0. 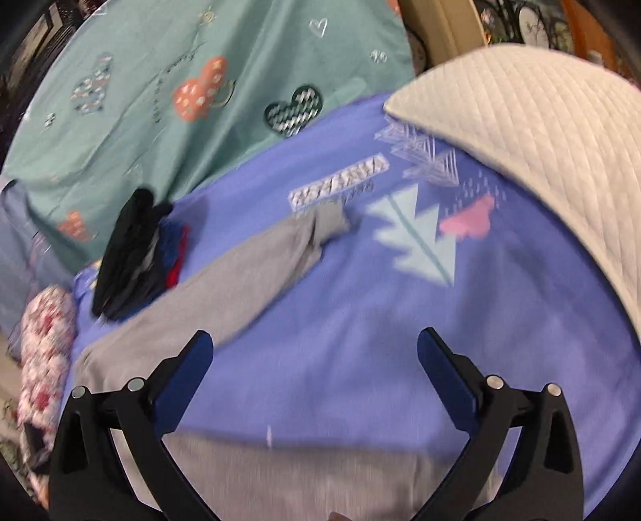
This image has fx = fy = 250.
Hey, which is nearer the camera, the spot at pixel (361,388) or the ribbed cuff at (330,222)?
the spot at pixel (361,388)
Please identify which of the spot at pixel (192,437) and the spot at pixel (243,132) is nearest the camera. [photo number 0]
the spot at pixel (192,437)
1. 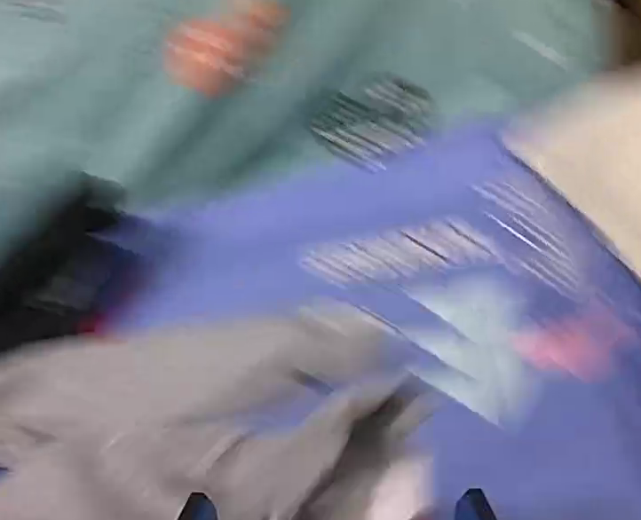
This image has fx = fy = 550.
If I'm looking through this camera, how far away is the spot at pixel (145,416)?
426mm
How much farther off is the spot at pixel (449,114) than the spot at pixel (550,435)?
408mm
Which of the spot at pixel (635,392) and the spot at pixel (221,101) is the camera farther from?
the spot at pixel (221,101)
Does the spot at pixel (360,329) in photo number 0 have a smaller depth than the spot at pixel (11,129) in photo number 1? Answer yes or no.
yes
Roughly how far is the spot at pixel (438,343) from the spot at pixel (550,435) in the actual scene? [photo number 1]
135mm
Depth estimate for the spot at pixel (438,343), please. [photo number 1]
426mm
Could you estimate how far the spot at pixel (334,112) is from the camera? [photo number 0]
468mm
